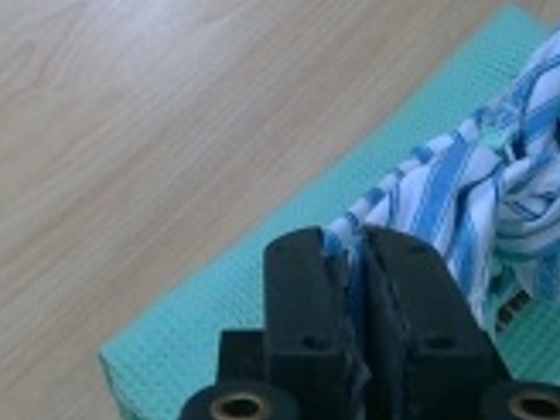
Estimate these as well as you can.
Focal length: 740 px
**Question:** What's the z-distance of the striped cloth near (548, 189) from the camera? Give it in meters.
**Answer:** approx. 0.139 m

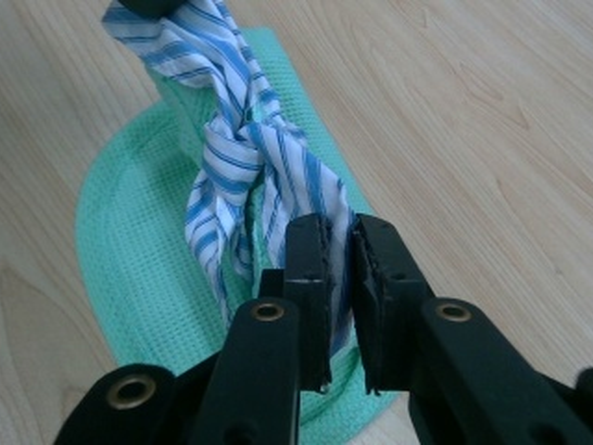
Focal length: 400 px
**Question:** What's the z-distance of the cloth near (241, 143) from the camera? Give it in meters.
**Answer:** approx. 0.097 m

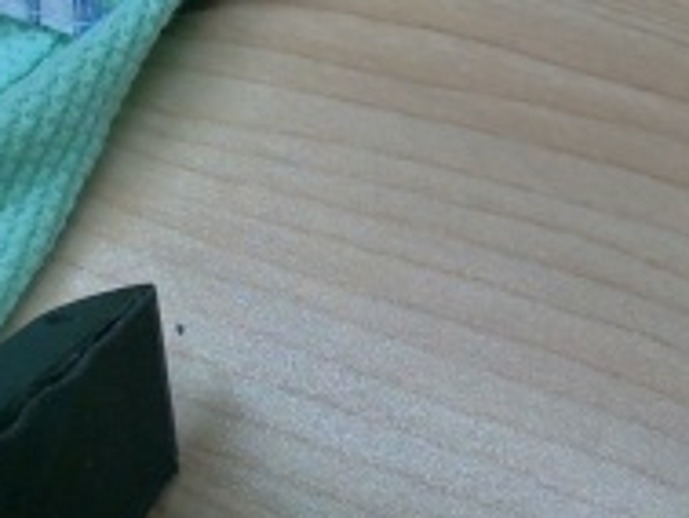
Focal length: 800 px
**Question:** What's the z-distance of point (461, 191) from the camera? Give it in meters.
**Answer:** approx. 0.111 m

